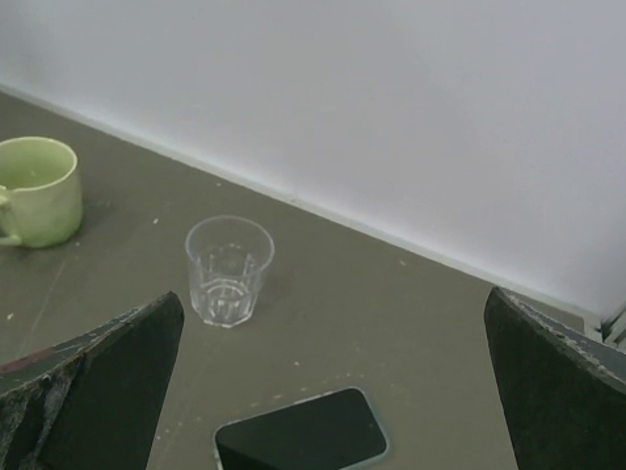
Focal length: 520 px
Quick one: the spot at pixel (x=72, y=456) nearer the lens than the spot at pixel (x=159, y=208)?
yes
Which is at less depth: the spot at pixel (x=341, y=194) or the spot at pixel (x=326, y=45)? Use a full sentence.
Of the spot at pixel (x=341, y=194) and the spot at pixel (x=326, y=45), the one in front from the camera's view is the spot at pixel (x=326, y=45).
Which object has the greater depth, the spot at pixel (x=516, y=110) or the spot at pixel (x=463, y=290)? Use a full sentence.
Of the spot at pixel (x=516, y=110) and the spot at pixel (x=463, y=290), the more distant from the viewpoint is the spot at pixel (x=463, y=290).
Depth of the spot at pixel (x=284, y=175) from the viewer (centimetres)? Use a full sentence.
Seen from the camera, the spot at pixel (x=284, y=175) lies at a depth of 71.7 centimeters.
